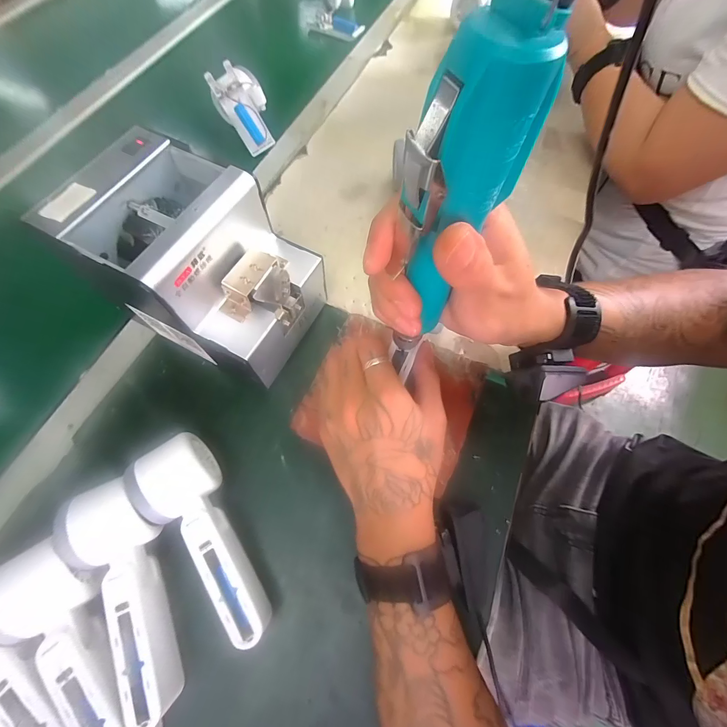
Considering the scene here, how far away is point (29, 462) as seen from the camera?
0.321 m

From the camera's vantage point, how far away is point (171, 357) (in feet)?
1.196

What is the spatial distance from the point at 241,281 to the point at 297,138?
14.12 inches

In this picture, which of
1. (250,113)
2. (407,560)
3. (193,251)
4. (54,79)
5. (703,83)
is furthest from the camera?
(54,79)

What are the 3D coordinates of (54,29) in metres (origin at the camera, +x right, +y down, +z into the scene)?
(-0.884, -0.953, 0.962)

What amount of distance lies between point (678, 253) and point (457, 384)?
49.4 cm

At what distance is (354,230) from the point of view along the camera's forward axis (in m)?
0.433

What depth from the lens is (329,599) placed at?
283 millimetres

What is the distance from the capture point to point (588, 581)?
0.364 metres

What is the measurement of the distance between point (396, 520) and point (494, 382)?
0.185 m

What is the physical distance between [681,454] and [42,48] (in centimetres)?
175.4

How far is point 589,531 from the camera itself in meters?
0.376

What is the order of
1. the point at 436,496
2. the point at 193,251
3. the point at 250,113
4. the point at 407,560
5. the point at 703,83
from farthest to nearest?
the point at 250,113, the point at 703,83, the point at 436,496, the point at 193,251, the point at 407,560

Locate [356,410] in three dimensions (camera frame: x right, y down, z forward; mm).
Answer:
(-5, 32, 234)

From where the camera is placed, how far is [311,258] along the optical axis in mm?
319

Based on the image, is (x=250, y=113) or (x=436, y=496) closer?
(x=436, y=496)

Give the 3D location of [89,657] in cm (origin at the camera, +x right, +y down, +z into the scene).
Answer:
(-19.1, 20.5, 23.5)

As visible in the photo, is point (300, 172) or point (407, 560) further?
point (300, 172)

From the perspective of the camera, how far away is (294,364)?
37.3 centimetres

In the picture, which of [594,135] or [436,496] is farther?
[594,135]

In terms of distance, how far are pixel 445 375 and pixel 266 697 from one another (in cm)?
29.2

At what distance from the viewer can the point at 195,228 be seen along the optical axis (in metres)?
0.245

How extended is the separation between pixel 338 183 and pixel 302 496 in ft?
1.327
